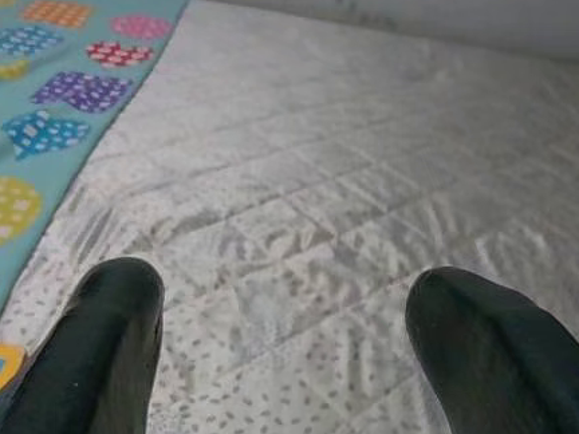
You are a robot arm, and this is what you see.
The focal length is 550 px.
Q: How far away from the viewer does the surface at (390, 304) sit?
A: 59.5 cm
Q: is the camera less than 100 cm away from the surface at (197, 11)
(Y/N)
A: N
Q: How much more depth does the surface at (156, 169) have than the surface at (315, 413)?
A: 27.3 cm
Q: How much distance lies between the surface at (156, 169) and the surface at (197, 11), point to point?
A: 71.9 cm
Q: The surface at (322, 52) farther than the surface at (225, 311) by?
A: 69.1 cm
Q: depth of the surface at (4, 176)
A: 65.2 cm
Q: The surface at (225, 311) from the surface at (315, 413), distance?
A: 13.9 cm
